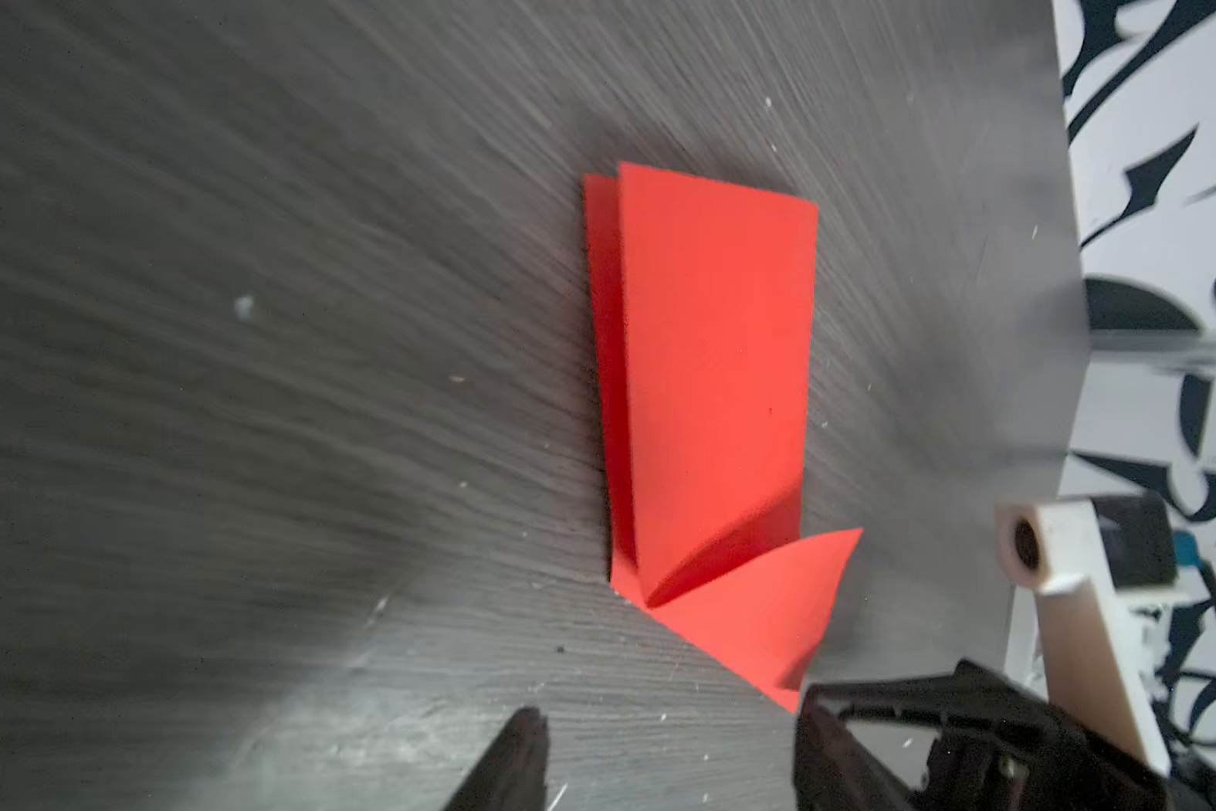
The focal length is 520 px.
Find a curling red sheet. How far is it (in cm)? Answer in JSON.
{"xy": [697, 249], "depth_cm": 15.1}
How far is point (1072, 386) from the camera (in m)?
0.653
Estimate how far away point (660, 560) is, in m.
0.157
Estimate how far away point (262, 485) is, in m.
0.091
